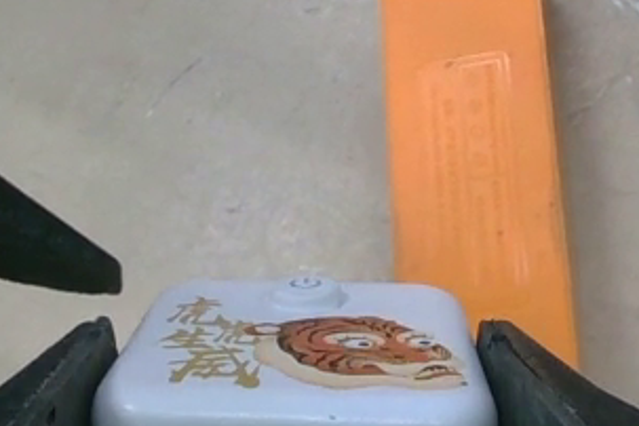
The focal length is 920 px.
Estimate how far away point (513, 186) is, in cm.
26.0
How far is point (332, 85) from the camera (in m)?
0.325
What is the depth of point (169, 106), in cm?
34.8
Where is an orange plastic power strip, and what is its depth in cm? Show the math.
Location: (469, 89)
Edge pixels: (391, 159), (555, 145)
Span in the image = √((555 − 391)² + (159 − 145)²) = 165 px
Actual span ≈ 4.8 cm
Depth = focal length × actual span ÷ span in the image = 920 × 4.8 ÷ 165 = 26.8 cm
